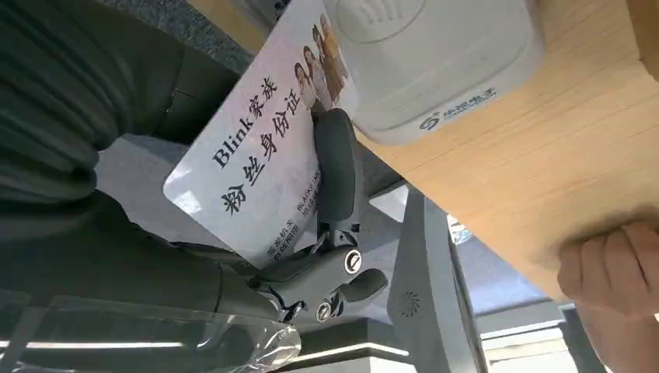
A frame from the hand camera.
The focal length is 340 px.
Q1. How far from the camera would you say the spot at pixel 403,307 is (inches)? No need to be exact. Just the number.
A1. 48

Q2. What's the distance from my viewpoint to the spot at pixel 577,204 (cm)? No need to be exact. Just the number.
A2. 28

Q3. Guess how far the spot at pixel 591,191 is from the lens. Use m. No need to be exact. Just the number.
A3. 0.27

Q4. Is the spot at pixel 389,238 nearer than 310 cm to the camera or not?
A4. yes

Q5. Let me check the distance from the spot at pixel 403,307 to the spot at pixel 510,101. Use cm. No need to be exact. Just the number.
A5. 113

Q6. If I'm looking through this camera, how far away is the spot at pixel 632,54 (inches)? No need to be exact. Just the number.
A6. 7

